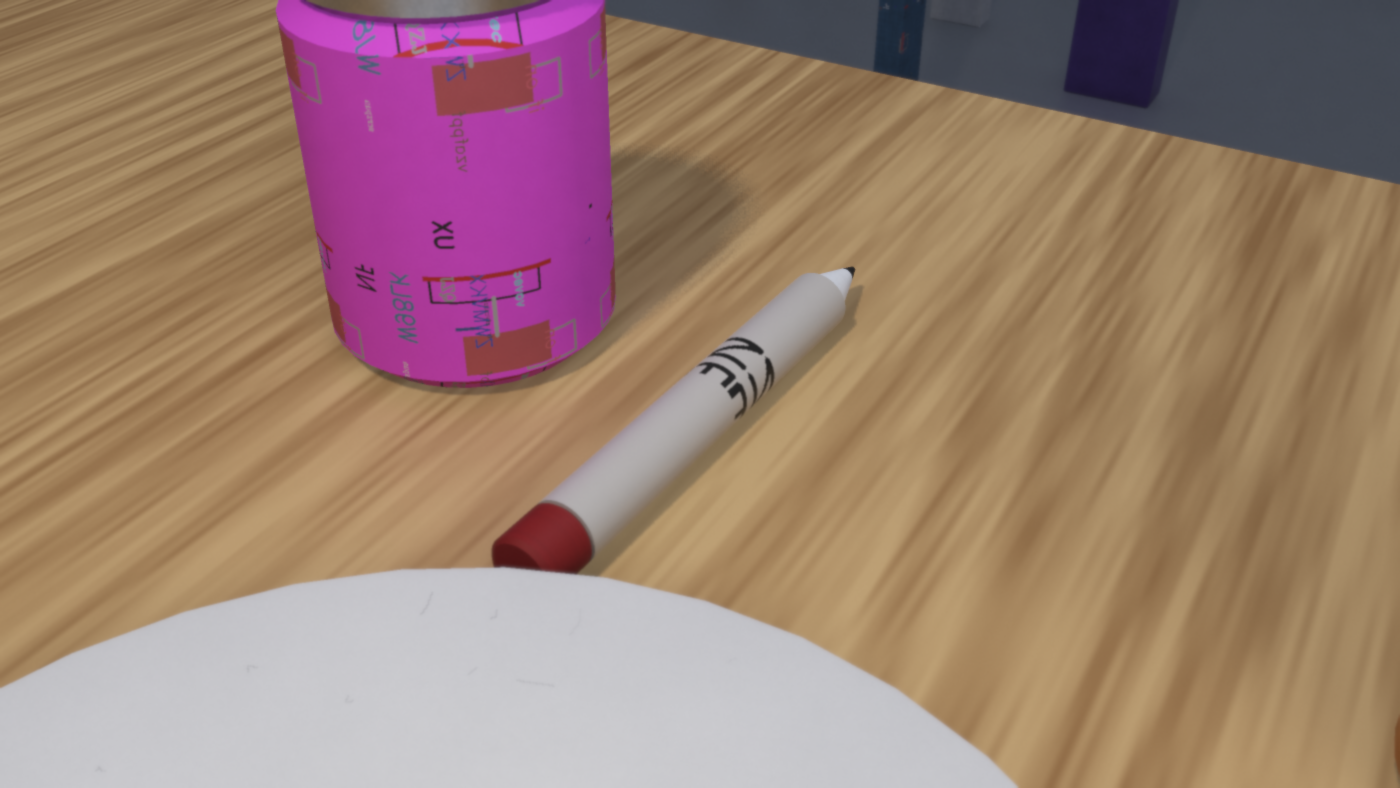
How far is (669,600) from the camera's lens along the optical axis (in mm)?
239

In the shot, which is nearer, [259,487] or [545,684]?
[545,684]

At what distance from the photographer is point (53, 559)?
0.27 m

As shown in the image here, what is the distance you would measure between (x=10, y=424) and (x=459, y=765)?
0.508ft

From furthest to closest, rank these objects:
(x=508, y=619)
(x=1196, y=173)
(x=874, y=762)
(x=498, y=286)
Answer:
(x=1196, y=173), (x=498, y=286), (x=508, y=619), (x=874, y=762)

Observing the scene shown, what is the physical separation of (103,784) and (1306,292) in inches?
11.97

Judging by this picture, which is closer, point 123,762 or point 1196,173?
point 123,762

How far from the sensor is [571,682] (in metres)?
0.23

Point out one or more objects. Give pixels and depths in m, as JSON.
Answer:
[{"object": "marker", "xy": [673, 431], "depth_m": 0.281}]

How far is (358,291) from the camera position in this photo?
0.995 ft

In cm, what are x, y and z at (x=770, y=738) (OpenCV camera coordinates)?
(1.1, 5.6, 21.8)

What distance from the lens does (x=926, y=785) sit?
208 millimetres

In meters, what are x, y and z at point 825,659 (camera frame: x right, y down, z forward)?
(0.021, 0.045, 0.228)

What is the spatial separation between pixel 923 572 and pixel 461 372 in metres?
0.11

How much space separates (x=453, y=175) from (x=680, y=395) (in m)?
0.07

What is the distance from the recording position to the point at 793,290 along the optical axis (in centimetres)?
32.6

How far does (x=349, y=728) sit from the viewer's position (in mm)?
222

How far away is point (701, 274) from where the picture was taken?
0.36 meters
